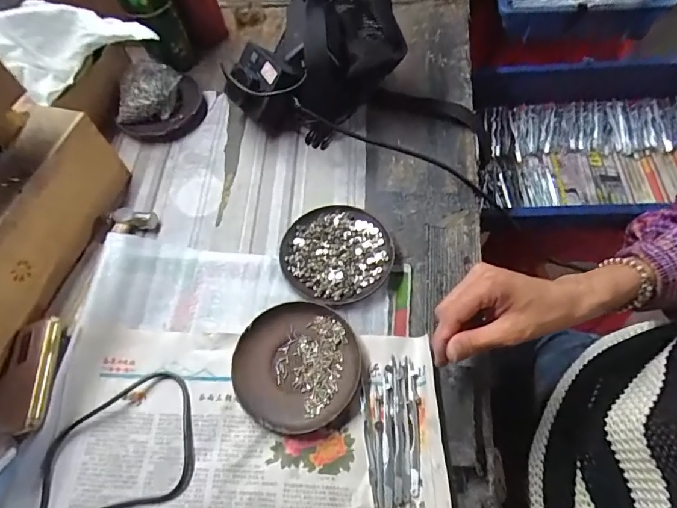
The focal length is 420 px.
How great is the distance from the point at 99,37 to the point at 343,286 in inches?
15.60

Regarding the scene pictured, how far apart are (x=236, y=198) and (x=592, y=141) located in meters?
0.57

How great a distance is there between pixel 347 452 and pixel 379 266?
175mm

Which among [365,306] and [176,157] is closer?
[365,306]

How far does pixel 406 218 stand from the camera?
468 mm

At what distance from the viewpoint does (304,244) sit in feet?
1.47

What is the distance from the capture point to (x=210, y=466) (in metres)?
0.36

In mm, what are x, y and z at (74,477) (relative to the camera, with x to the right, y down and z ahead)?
(-230, 194, 365)

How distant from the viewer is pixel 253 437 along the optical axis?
37.2 centimetres

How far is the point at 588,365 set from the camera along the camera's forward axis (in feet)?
1.42

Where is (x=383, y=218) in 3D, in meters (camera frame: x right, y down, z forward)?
(0.050, -0.039, 0.470)

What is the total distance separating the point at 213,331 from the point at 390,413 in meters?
0.19

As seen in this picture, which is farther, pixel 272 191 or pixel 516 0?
pixel 516 0

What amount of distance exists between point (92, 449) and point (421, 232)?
1.244 ft

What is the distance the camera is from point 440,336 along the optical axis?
1.104 ft

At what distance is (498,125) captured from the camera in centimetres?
70.4

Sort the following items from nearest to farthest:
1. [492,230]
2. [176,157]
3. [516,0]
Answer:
[176,157], [492,230], [516,0]

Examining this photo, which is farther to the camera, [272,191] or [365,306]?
[272,191]

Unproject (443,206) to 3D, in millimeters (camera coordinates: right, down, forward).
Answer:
(118, -54, 472)

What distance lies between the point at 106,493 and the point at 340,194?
0.36 metres

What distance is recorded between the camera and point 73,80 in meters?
0.48

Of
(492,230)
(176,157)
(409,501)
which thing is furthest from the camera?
(492,230)

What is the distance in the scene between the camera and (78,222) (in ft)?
1.49
